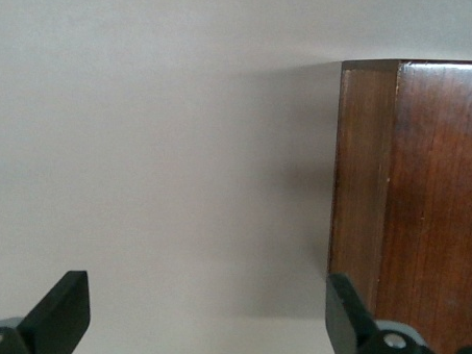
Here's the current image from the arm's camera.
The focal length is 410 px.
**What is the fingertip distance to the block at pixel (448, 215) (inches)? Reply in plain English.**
Distance from the fingertips to the block at pixel (448, 215): 13 inches.

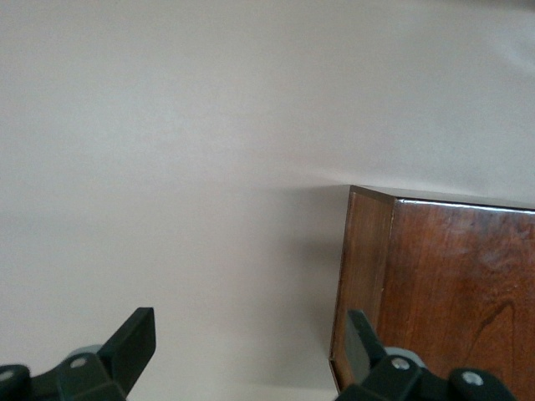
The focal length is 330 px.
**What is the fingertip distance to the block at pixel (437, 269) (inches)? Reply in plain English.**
Distance from the fingertips to the block at pixel (437, 269): 12 inches.

